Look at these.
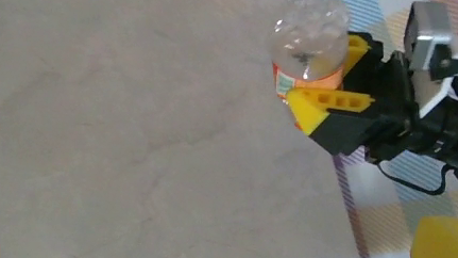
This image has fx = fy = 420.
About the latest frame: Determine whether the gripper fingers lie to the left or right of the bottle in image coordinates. Left
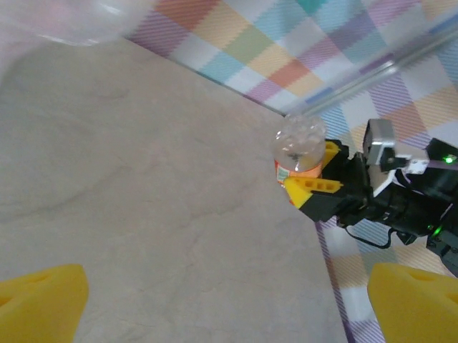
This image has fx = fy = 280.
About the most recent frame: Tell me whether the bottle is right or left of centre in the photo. Right
